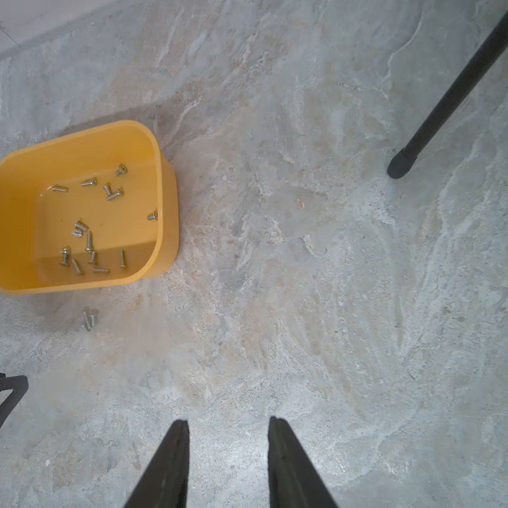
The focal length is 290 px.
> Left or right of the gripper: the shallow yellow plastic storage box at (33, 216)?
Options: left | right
left
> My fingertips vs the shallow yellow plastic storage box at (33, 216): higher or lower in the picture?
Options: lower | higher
lower
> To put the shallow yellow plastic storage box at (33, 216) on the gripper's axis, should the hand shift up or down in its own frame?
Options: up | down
down
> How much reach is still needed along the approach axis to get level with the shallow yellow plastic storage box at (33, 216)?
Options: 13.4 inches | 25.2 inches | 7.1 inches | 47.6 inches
13.4 inches
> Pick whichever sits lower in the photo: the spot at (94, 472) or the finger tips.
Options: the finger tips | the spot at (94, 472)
the spot at (94, 472)
